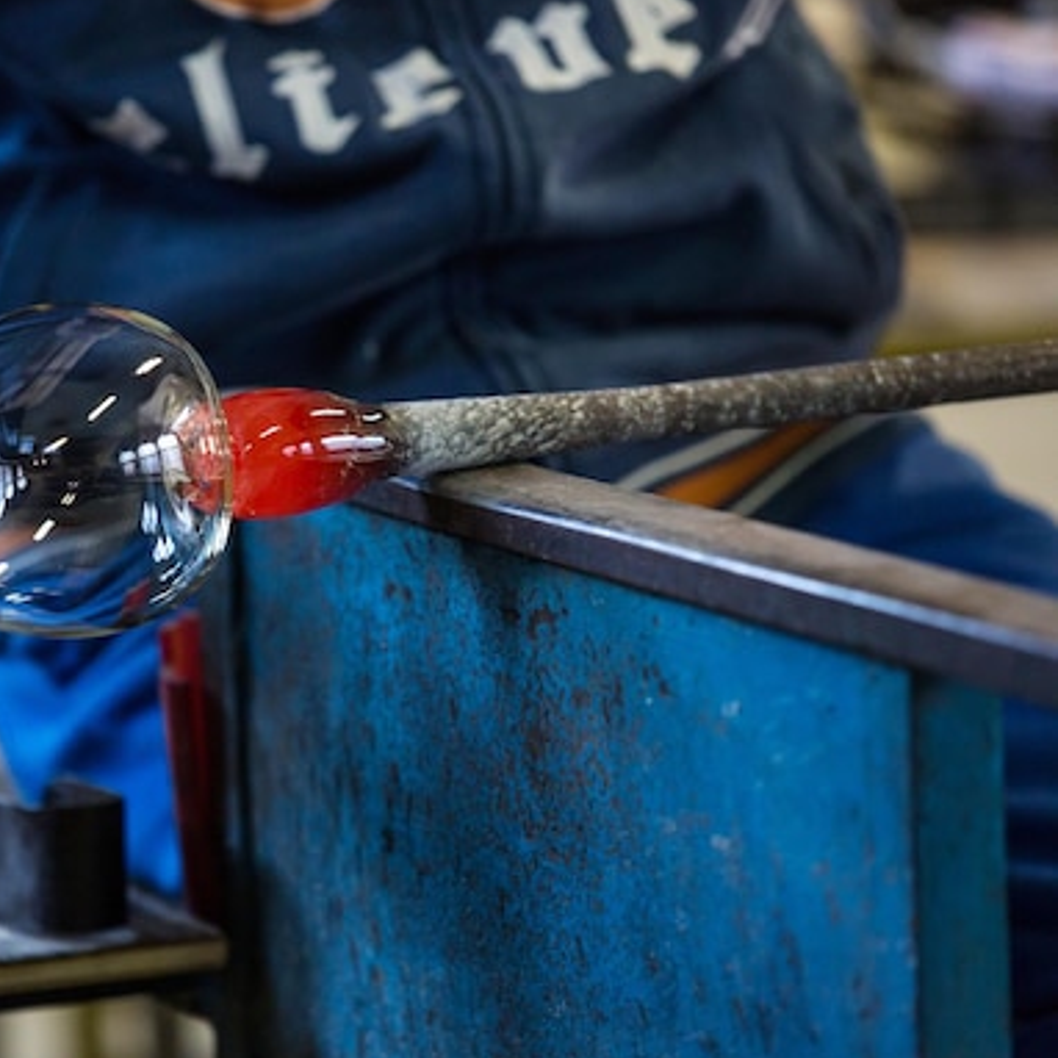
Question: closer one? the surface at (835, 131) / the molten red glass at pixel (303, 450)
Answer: The molten red glass at pixel (303, 450)

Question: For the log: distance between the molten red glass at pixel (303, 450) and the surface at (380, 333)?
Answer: 1.3 feet

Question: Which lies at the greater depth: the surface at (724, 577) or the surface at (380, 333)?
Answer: The surface at (380, 333)

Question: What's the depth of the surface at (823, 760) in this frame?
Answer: 3.8 feet

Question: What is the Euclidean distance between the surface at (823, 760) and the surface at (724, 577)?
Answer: 0.2 feet

